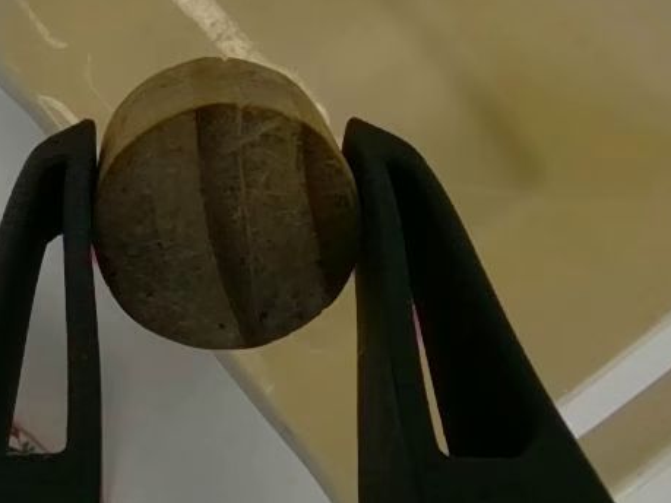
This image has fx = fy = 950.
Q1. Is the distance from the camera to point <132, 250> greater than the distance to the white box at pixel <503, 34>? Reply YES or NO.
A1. NO.

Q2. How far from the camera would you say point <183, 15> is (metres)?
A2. 0.250 m.

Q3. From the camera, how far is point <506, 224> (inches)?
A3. 10.8 in.

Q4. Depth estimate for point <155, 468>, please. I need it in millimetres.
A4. 260 mm.

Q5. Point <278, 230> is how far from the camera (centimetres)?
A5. 11.2 cm.

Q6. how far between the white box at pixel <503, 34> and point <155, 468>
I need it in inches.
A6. 5.9 in.

